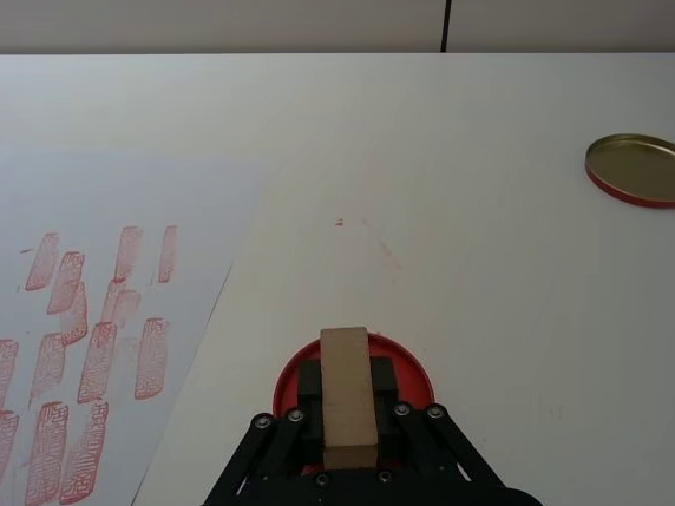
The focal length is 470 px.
the light wooden stamp located at <347, 389> depth estimate	0.156 m
the sheet located at <30, 197> depth estimate	0.293 m
far object point <124, 254> vs point <295, 414>	point <124, 254>
estimated depth of the gold round lid located at <648, 168>	0.290 m
point <450, 136> distance from lens	0.325 m
camera-to-point <270, 90> distance	0.370 m
nearest pick (point <457, 44>, point <427, 375>)	point <427, 375>
